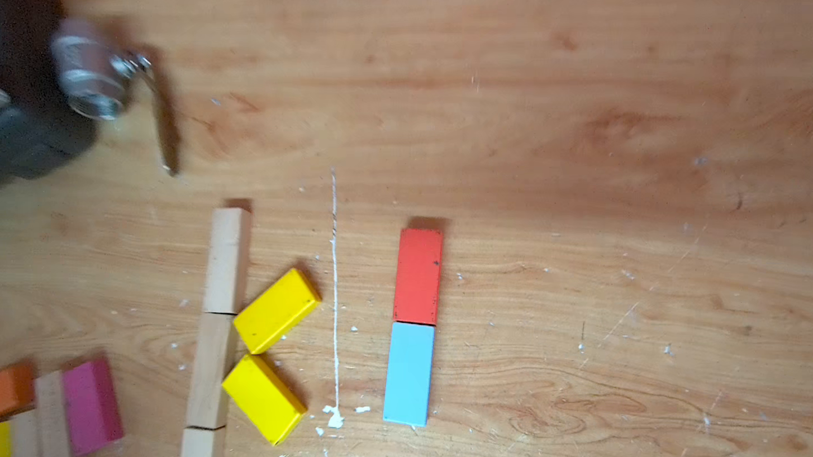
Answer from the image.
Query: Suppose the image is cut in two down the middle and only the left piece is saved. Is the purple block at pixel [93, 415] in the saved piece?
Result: yes
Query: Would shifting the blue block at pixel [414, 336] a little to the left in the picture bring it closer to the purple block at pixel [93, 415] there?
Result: yes
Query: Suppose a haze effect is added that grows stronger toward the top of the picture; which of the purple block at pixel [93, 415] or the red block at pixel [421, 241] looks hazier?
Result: the red block
